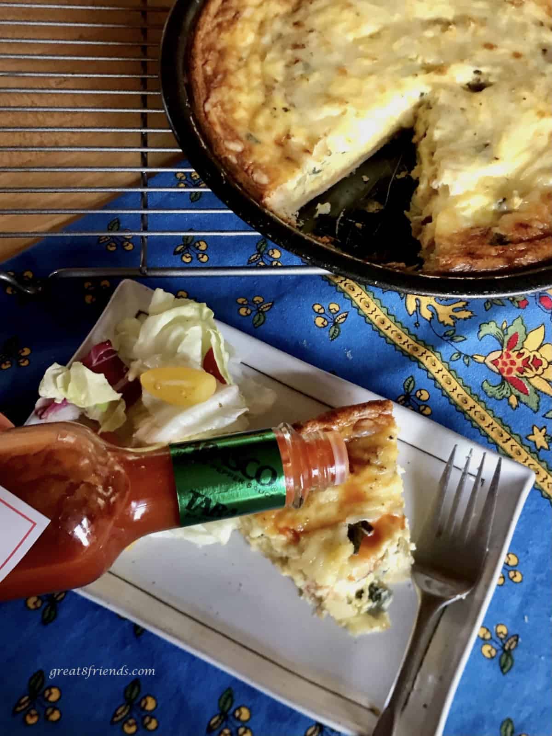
Q1. Before I go further, how long is the yellow cherry tomato located at [179, 385]?
[A] 3.2 cm
[B] 1.5 cm
[C] 0.7 cm
A1. [A]

Q2. Depth to the yellow cherry tomato located at [179, 385], please.
[A] 38.5 cm
[B] 73.6 cm
A2. [A]

Q3. Need the farther of the green bottle label located at [227, 476] and the salad greens located at [144, 410] from the camera.
[A] the salad greens
[B] the green bottle label
A3. [A]

Q4. Estimate the yellow cherry tomato located at [179, 385]'s real width, not how big it looks in the image.
[A] 1.7 cm
[B] 3.4 cm
A4. [A]

Q5. What's the actual width across the salad greens located at [144, 410]?
[A] 3.4 cm
[B] 5.9 cm
[C] 10.2 cm
[D] 2.0 cm
A5. [C]

